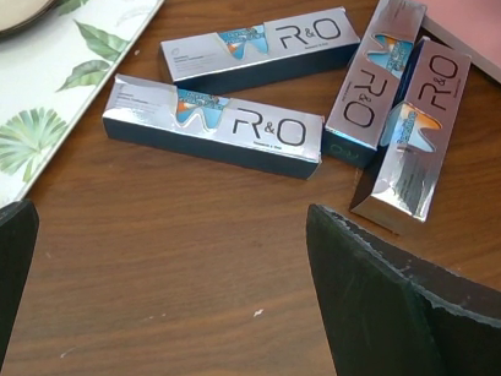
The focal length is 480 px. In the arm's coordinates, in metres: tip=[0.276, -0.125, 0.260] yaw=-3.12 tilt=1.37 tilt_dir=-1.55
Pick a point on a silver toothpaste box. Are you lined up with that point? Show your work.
Silver toothpaste box: at (268, 139)
Spot straight below the gripper: (173, 334)
Offset right in the image ≈ 0.077 m
Offset up in the image ≈ 0.148 m
Image right, in the arm's axes = (cos(yaw), sin(yaw)) = (cos(-3.12), sin(-3.12)) = (-1.000, -0.022)
Image up, in the arm's axes = (-sin(yaw), cos(yaw)) = (0.022, -1.000)
Move = offset right · image right + offset up · image up = 0.077 · (-1.000, -0.022) + 0.148 · (0.022, -1.000) = (-0.074, -0.150) m
Goal = tip + move = (0.276, -0.125) + (-0.074, -0.150) = (0.202, -0.275) m
Length of the move = √((-0.074)² + (-0.150)²) = 0.167 m
Lined up (within 0.02 m)? 0.167 ≥ 0.02, so no
